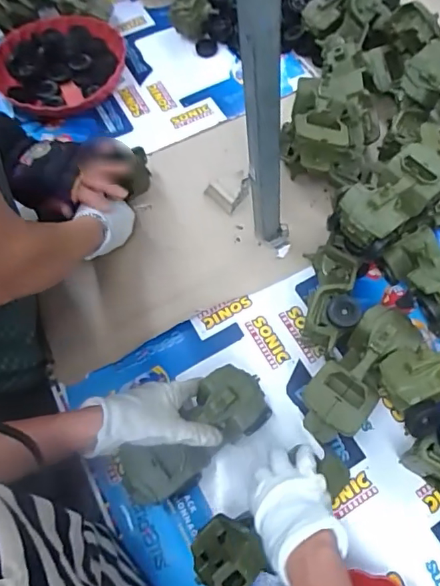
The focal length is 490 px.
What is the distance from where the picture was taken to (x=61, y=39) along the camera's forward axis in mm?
931

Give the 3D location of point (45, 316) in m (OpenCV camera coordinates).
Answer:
(-0.245, 0.032, 0.734)

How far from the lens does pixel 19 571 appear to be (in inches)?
10.83

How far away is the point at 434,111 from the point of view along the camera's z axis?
0.777m

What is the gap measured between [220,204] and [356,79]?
30.5cm

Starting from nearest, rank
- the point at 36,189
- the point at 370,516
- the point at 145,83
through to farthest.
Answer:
the point at 370,516, the point at 36,189, the point at 145,83

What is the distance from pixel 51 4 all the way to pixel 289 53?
0.468m

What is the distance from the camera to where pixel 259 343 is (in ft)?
2.228

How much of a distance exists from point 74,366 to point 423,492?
48.0cm

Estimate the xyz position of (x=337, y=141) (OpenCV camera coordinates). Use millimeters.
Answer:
(169, -216, 669)

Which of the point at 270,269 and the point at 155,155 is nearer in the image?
the point at 270,269

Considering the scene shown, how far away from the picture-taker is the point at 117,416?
512 mm

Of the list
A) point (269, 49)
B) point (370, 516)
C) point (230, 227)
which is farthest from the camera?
point (230, 227)

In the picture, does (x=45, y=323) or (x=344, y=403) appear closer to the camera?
(x=344, y=403)

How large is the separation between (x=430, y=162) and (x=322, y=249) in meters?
0.187

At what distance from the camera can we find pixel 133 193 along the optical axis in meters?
0.784

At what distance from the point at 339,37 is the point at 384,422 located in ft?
2.175

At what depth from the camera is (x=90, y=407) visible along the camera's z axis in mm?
529

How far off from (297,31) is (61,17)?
445 millimetres

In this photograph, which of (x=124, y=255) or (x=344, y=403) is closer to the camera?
(x=344, y=403)

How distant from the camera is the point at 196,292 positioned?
736 mm

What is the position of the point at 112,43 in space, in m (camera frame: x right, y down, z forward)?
(-0.193, -0.463, 0.918)

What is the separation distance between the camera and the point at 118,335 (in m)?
0.712
